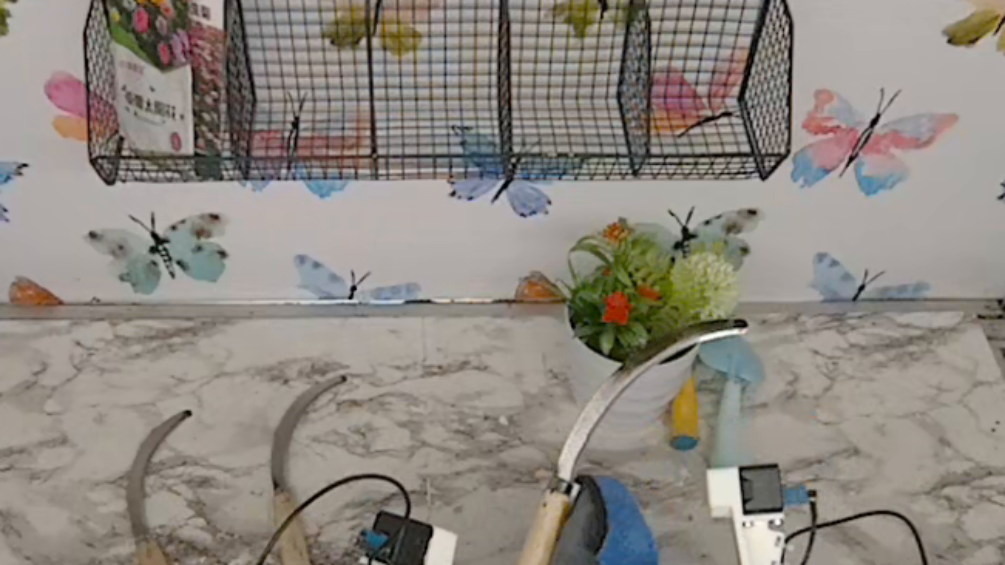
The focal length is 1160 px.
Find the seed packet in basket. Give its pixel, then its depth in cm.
(164, 10), 89.2 cm
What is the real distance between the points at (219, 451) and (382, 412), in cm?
16.2
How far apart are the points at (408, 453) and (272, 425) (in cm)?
13.7
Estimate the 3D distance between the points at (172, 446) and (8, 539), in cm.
17.1
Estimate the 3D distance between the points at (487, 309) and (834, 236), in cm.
36.4
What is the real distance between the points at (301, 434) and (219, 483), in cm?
9.3
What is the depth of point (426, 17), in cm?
97.3
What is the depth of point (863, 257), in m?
1.212
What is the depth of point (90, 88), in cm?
90.6
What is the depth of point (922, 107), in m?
1.096
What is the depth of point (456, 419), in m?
1.142
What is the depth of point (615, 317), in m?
1.023
